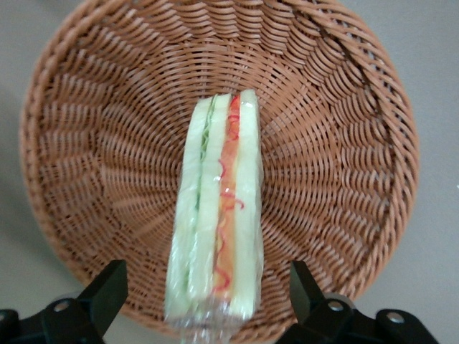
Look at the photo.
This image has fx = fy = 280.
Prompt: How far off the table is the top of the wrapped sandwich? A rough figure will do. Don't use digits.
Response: thirteen centimetres

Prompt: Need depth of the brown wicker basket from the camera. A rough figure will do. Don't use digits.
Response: twenty-four centimetres

